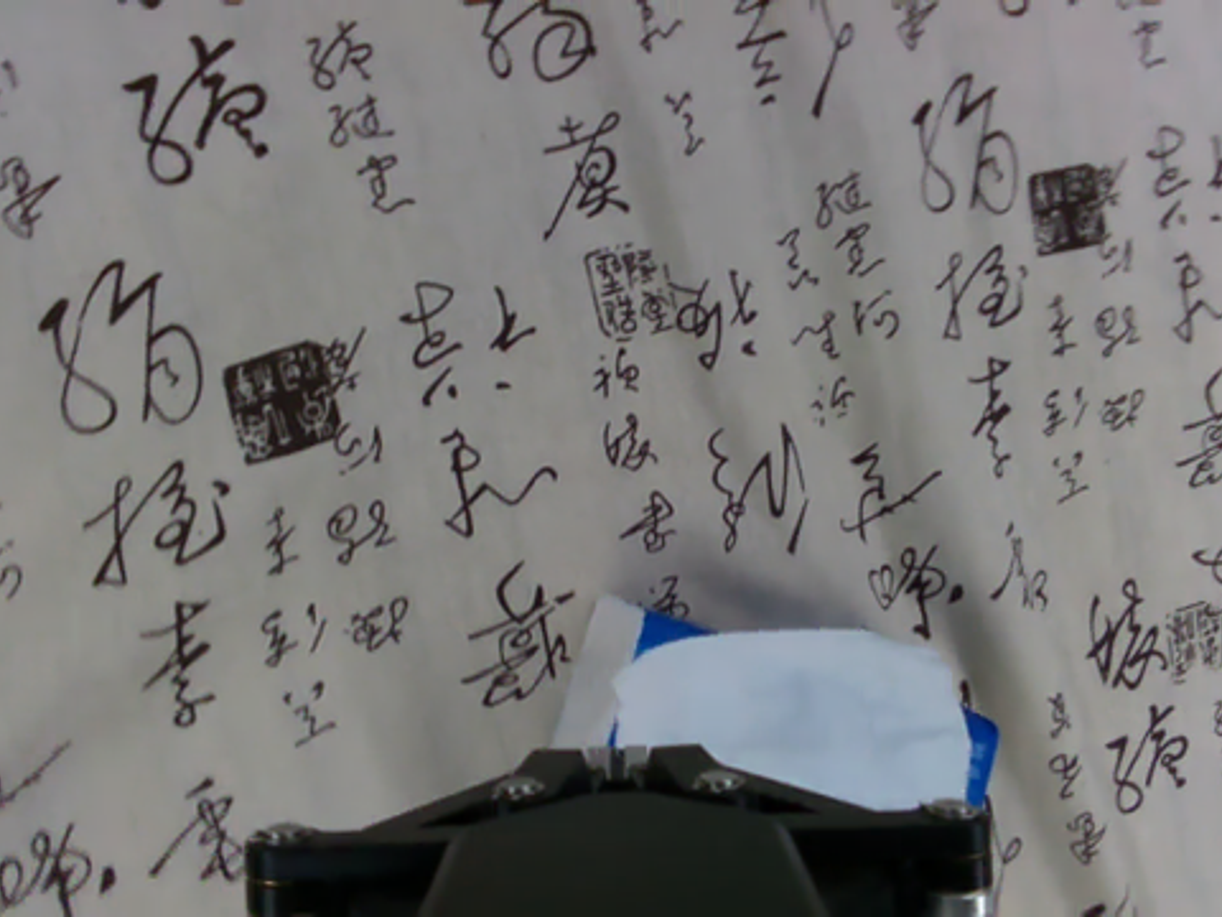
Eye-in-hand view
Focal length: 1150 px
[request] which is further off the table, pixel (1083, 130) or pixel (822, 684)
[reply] pixel (822, 684)
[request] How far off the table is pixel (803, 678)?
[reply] approximately 4.5 cm
